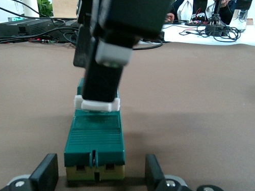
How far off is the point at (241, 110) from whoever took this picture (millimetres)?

258 millimetres

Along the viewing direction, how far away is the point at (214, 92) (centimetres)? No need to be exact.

31 centimetres

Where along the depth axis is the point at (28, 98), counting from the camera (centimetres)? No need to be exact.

27 centimetres

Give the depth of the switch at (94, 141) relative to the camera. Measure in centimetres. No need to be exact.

15 centimetres

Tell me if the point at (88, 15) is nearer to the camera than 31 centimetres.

Yes

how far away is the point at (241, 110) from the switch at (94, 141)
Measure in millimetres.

203 millimetres

